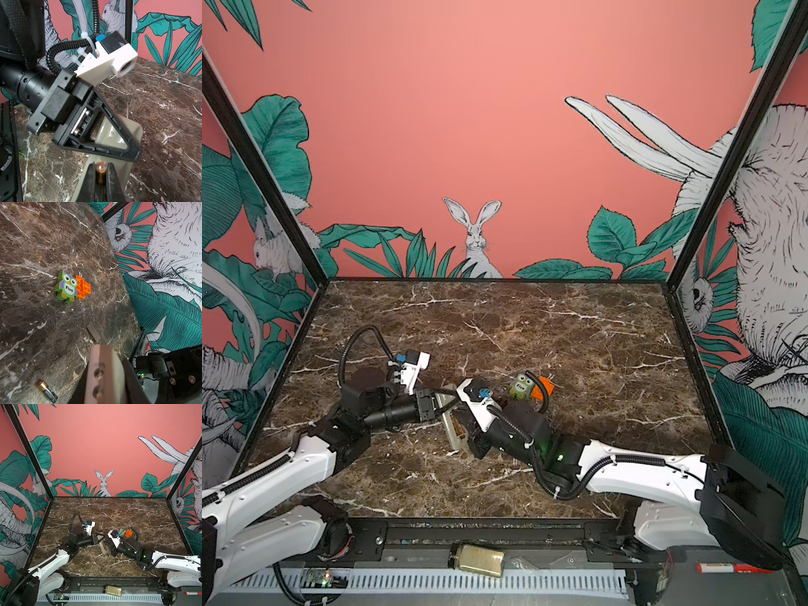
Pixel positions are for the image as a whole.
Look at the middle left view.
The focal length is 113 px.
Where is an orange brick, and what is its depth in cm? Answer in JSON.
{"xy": [83, 287], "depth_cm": 32.9}
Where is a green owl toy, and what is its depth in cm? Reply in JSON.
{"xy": [66, 287], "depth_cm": 27.5}
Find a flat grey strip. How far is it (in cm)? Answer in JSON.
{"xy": [93, 332], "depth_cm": 33.1}
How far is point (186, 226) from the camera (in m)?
0.58
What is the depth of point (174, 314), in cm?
66.4
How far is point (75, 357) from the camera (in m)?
0.26
